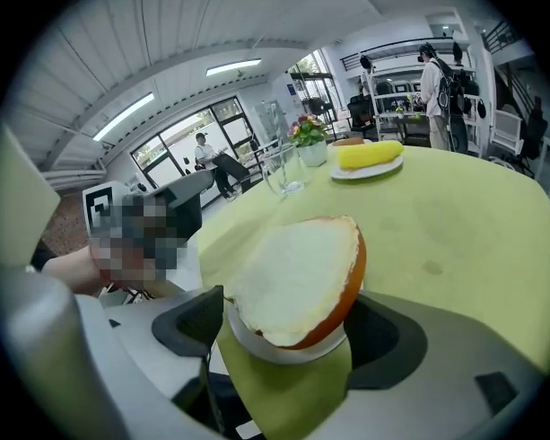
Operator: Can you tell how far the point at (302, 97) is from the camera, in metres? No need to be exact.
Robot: 4.0
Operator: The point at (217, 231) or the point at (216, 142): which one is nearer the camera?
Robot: point at (217, 231)
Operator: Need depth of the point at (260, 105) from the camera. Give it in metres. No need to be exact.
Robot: 3.3
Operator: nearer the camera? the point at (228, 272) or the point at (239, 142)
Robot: point at (228, 272)
